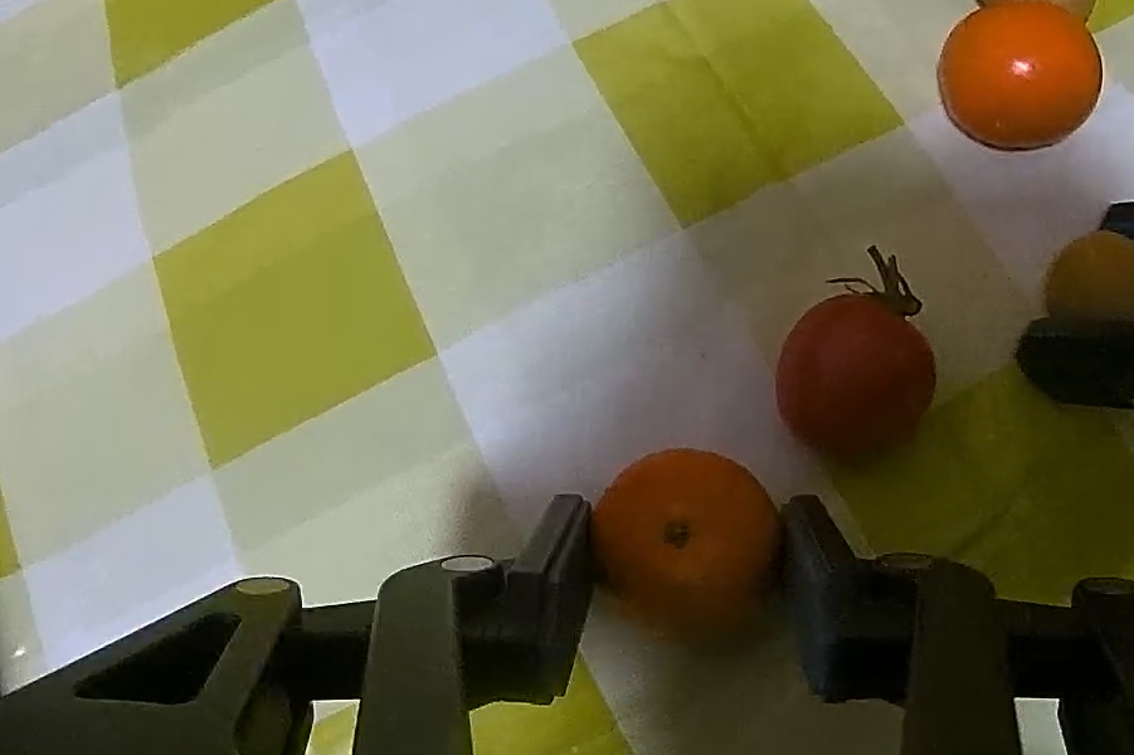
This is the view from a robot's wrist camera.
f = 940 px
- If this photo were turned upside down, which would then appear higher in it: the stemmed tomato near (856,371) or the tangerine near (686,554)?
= the tangerine
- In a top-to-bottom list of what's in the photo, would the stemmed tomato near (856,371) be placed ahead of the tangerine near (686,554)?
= yes
